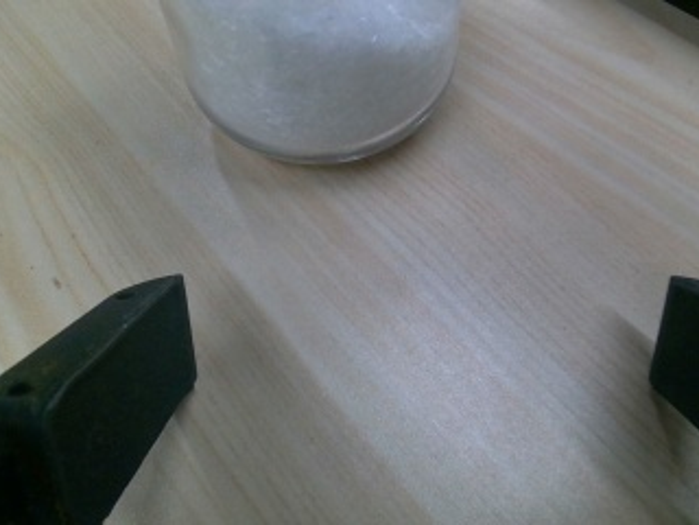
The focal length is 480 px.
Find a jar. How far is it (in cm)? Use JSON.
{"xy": [317, 73], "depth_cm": 12.7}
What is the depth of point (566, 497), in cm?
12.0
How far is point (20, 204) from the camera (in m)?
0.161
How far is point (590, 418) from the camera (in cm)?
12.9
